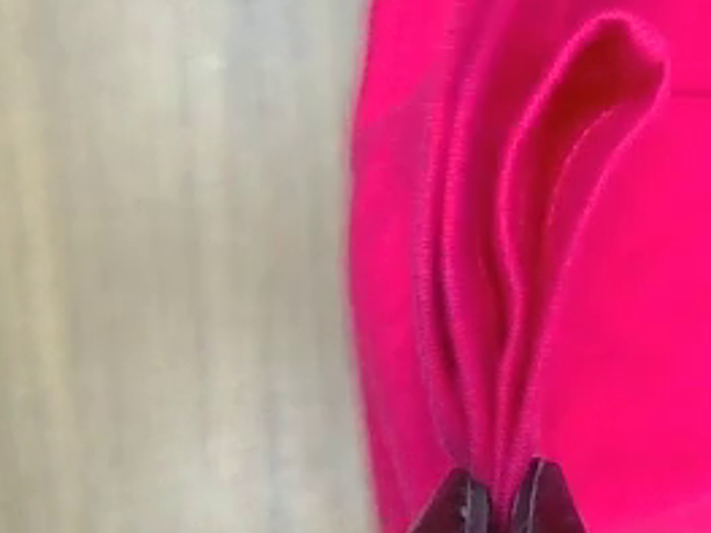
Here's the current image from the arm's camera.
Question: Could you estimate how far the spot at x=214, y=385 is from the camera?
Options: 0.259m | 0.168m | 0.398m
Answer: 0.259m

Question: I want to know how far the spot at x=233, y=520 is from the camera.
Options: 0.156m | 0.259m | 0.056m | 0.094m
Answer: 0.259m

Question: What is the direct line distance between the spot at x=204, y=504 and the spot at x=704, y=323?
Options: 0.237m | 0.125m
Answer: 0.125m

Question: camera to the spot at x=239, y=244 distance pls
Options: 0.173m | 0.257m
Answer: 0.257m

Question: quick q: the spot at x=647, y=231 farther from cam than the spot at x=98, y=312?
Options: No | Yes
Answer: No

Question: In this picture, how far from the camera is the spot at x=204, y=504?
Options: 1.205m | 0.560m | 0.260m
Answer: 0.260m

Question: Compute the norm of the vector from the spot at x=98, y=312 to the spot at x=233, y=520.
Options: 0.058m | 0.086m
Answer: 0.058m

